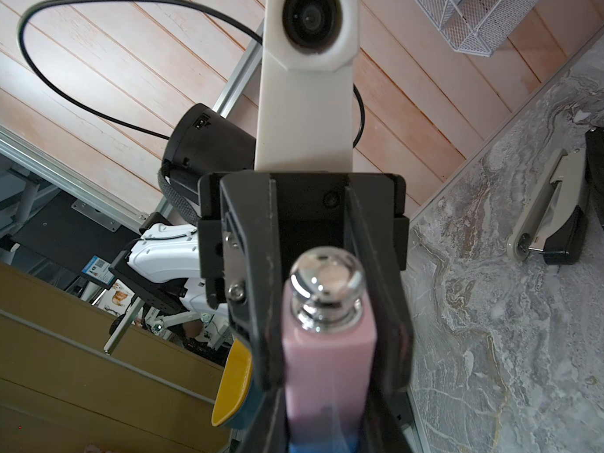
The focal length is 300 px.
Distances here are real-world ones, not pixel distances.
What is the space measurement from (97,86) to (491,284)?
74.2cm

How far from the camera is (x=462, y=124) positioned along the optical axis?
1.910ft

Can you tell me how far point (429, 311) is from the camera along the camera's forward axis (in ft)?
1.480

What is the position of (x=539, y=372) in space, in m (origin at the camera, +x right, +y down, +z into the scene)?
(0.244, 0.140, 0.284)

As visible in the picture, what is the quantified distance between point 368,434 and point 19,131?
83.0 cm

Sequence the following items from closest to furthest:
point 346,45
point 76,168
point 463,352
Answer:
1. point 346,45
2. point 463,352
3. point 76,168

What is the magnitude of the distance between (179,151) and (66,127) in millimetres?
590

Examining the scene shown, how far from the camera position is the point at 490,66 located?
53.4 cm

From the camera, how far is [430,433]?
1.153ft

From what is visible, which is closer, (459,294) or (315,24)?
(315,24)

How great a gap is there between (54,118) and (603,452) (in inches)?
35.51

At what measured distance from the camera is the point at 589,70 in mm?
408

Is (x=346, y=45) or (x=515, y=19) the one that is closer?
(x=346, y=45)

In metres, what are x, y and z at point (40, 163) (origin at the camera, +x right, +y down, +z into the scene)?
(-0.519, -0.119, 0.634)

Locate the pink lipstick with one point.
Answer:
(329, 351)

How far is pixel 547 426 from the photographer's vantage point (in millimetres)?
259

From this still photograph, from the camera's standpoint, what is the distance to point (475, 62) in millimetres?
533

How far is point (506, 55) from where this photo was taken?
1.714 ft
